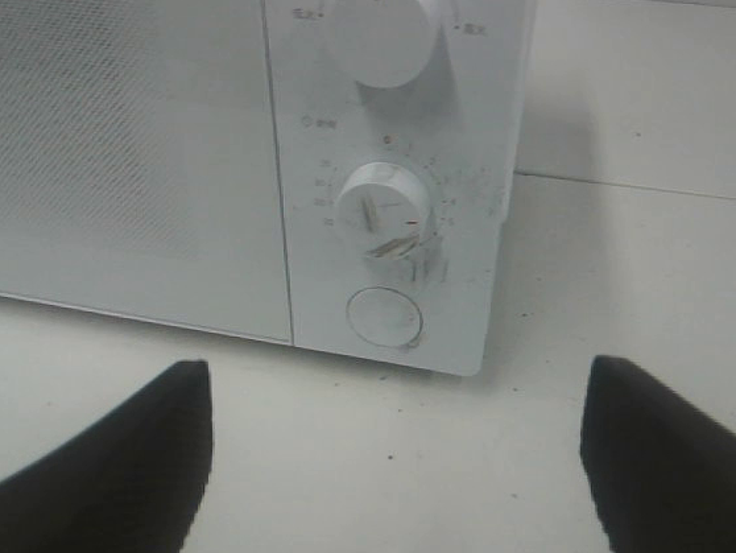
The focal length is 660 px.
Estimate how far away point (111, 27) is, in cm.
25.7
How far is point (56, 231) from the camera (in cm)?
32.4
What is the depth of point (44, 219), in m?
0.321
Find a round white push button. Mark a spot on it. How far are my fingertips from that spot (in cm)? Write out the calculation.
Where the fingertips would meet: pixel (399, 405), depth ~ 12.0 cm
Round white push button: pixel (387, 317), depth ~ 30.6 cm
Forward = object depth - fingertip depth = 30.6 - 12.0 = 18.6 cm
Right of the fingertips ~ -0.5 cm
Down from the fingertips ~ 0.7 cm
Distance = sqrt(forward**2 + right**2 + down**2) = sqrt(18.6**2 + (-0.5)**2 + 0.7**2) = 18.6 cm
